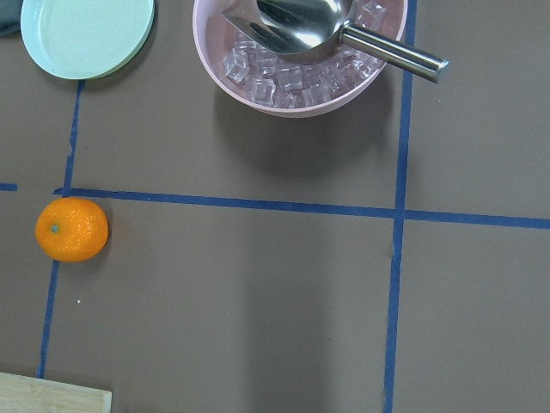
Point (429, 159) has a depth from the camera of 42.8 cm.
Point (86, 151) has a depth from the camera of 50.1 cm.
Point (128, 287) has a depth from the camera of 47.3 cm.
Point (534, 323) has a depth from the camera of 39.4 cm.
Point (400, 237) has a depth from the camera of 42.5 cm.
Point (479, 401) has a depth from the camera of 39.6 cm.
